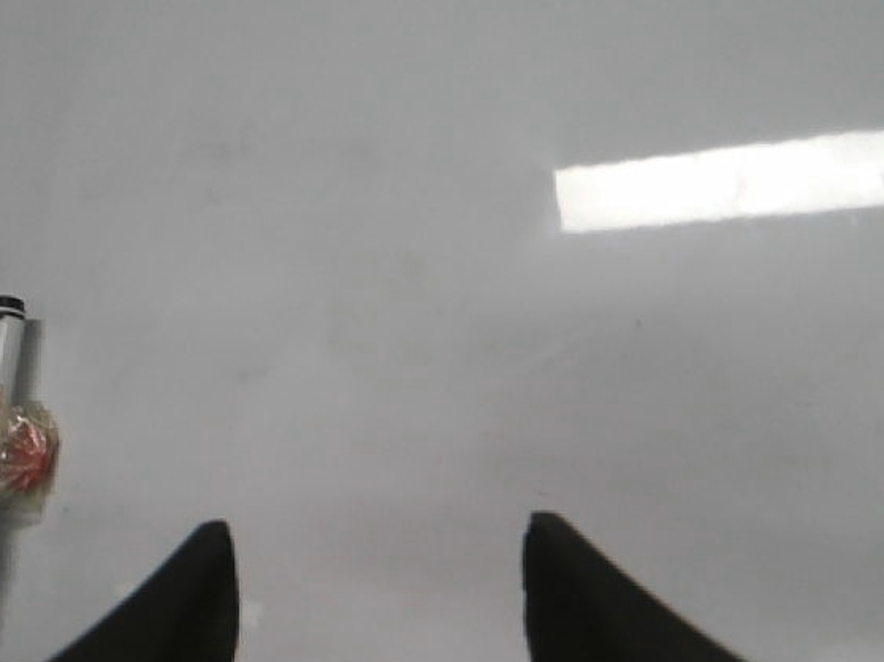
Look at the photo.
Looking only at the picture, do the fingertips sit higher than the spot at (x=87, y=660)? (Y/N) Y.
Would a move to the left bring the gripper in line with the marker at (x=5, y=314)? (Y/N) Y
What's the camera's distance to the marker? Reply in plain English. Relative to the camera, the marker sits at a depth of 0.344 m.
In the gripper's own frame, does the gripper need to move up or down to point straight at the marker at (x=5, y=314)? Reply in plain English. For pointing at the marker at (x=5, y=314), the required vertical shift in the gripper's frame is down.
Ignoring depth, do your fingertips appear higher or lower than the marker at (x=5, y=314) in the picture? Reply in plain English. The fingertips are lower in the picture.
